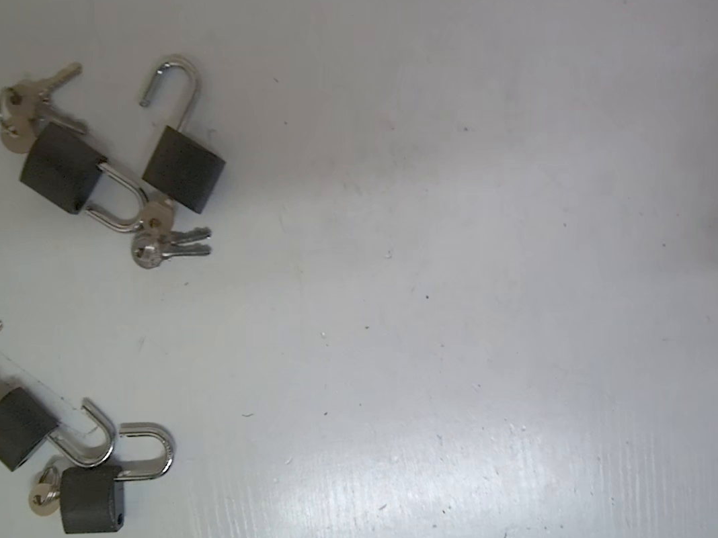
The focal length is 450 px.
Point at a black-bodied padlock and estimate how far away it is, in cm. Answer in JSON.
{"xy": [64, 166], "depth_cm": 21.9}
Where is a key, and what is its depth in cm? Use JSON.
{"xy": [154, 248], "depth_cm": 23.4}
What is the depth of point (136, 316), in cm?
23.9
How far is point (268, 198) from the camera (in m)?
0.234
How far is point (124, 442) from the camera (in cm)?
24.6
